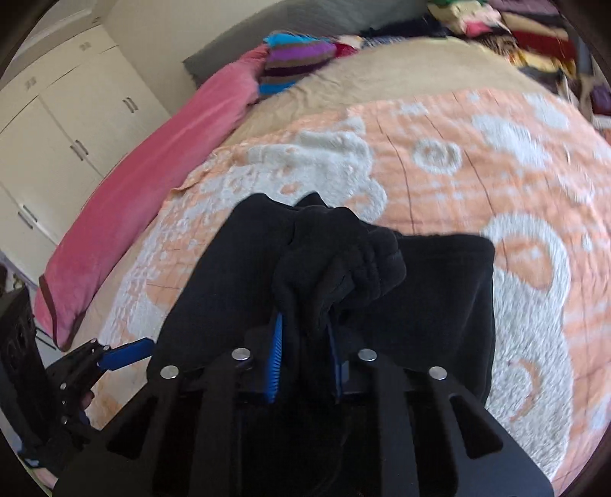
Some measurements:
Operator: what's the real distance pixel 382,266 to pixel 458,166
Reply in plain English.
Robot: Measured point to point, pixel 382,266 and pixel 458,166 are 18.3 centimetres apart.
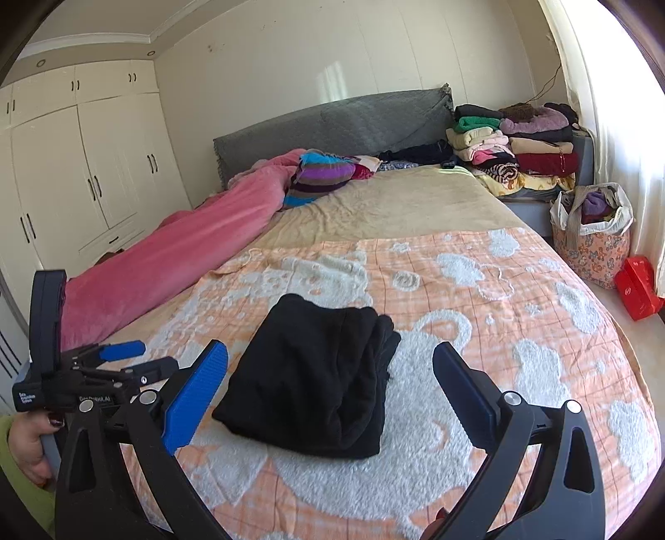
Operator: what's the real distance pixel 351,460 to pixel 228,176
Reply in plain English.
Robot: Measured point to point, pixel 351,460 and pixel 228,176 are 245.8 centimetres apart.
